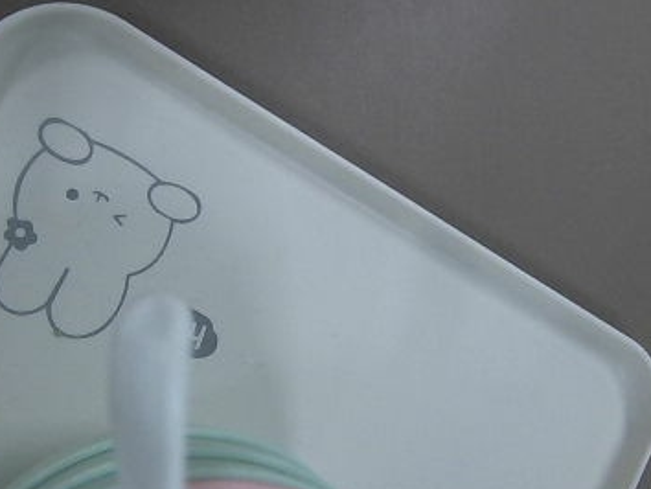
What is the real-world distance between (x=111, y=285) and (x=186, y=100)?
6.8 cm

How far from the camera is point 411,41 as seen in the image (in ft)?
1.07

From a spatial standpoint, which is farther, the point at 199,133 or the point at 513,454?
the point at 513,454

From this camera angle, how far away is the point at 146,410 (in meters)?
0.29

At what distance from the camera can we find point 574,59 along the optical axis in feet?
1.17

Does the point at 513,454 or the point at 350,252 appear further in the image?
the point at 513,454

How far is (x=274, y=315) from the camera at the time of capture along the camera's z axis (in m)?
0.31

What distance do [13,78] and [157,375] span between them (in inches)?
4.28

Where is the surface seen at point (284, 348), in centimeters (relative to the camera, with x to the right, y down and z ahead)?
(-1.5, 3.8, 31.1)

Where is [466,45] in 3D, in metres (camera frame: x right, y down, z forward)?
(0.055, -0.078, 0.336)

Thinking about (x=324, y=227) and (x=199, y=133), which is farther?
(x=324, y=227)

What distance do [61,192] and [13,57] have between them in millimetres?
45

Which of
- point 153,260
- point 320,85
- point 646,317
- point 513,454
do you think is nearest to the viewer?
point 153,260

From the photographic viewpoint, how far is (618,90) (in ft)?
1.21

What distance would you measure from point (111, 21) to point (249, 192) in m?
0.07

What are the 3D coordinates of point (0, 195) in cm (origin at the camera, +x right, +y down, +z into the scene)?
(-10.4, -1.6, 26.8)

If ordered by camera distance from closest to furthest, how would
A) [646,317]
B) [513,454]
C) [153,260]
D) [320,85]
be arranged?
[153,260] → [320,85] → [513,454] → [646,317]

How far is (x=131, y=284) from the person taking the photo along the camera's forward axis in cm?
28.7

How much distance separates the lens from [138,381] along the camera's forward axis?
0.29 m

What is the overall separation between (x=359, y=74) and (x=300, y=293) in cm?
8.4

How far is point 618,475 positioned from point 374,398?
12.3cm

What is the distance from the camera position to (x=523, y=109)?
13.73 inches

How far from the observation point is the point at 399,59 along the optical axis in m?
0.33
